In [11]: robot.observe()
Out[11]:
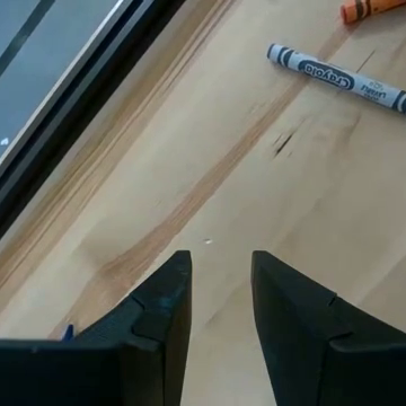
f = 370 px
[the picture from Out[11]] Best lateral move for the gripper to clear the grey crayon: left.
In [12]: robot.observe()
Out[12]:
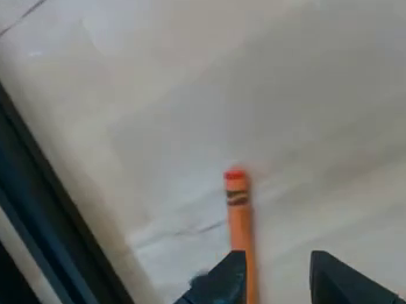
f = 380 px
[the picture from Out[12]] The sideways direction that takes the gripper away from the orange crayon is right.
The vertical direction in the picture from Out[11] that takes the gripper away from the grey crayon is down.
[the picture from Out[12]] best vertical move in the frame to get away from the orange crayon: down
